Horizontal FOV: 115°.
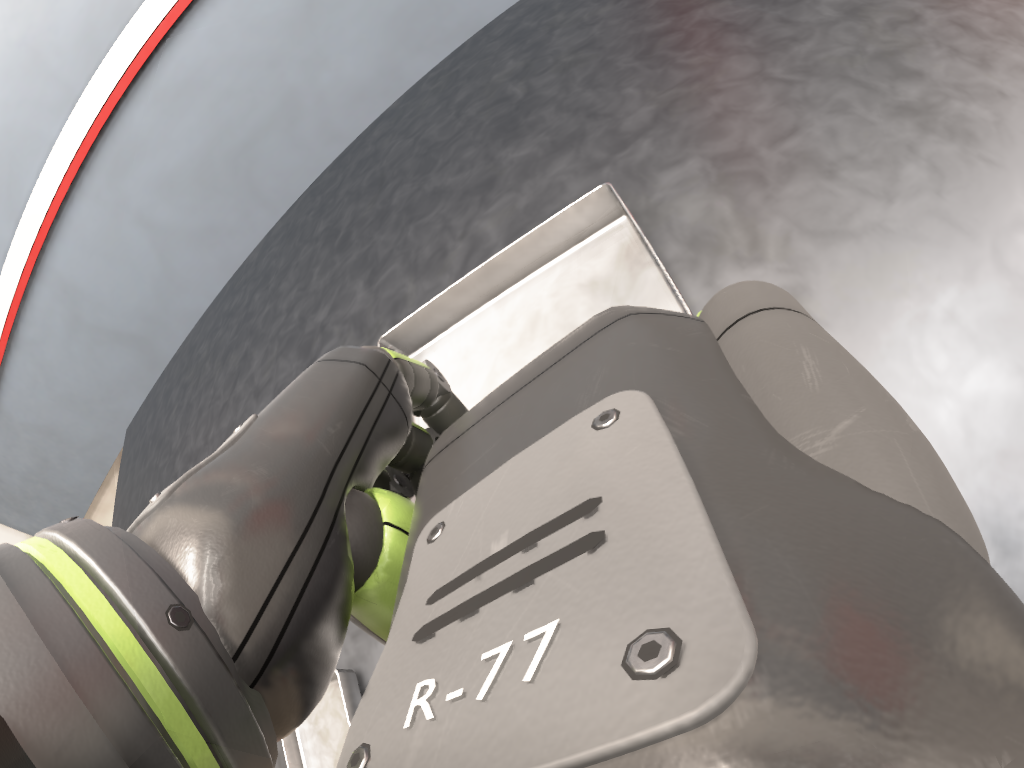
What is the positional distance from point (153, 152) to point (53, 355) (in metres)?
1.09

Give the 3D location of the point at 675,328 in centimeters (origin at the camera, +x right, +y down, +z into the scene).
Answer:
(2.3, -0.8, 6.9)

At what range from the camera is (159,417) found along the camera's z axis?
140.9 cm

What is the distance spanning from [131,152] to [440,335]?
4.847ft

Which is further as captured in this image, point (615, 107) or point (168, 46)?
point (168, 46)

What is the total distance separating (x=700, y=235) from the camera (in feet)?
1.67

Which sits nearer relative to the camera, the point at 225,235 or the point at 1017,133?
the point at 1017,133

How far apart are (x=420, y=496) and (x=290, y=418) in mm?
40

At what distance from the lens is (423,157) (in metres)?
0.96

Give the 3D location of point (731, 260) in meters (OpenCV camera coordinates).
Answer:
(0.222, -0.125, 0.474)

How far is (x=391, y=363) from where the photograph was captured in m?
0.14

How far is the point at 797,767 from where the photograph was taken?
0.049ft

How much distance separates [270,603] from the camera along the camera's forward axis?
66 mm

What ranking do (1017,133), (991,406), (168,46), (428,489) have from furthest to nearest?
(168,46), (1017,133), (991,406), (428,489)

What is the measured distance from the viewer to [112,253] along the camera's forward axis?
4.769ft

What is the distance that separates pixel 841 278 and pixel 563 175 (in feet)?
1.36

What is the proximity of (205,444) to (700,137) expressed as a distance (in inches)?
46.21

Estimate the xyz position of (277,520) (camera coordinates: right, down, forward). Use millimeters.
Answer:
(-38, 22, 75)

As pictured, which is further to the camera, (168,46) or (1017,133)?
(168,46)

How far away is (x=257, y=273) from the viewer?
1291mm

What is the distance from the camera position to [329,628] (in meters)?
0.07

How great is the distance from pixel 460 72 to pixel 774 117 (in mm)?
846

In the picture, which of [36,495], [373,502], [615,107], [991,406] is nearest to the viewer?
[373,502]
